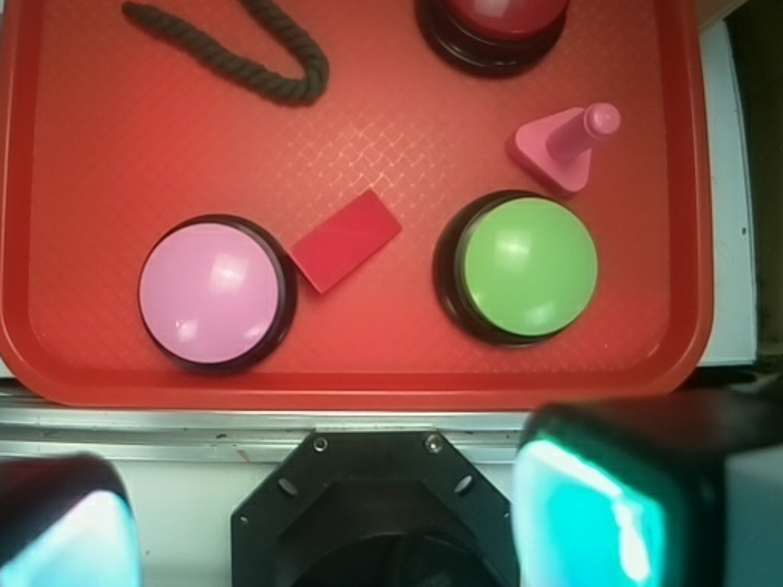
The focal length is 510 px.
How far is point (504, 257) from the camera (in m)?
0.258
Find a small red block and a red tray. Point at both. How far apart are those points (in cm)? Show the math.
Small red block: pixel (343, 241), depth ≈ 27.6 cm
Red tray: pixel (48, 156), depth ≈ 28.5 cm
Offset in the image plane ≈ 17.7 cm
Depth offset = 28.5 - 27.6 = 0.9 cm
Total distance = sqrt(offset in the image plane^2 + depth offset^2) = sqrt(17.7^2 + 0.9^2) = 17.7 cm
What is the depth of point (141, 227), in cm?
28.6
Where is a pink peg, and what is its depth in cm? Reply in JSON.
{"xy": [564, 145], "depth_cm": 26.3}
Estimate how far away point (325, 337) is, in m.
0.286
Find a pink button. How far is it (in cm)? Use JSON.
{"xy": [213, 294], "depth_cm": 24.6}
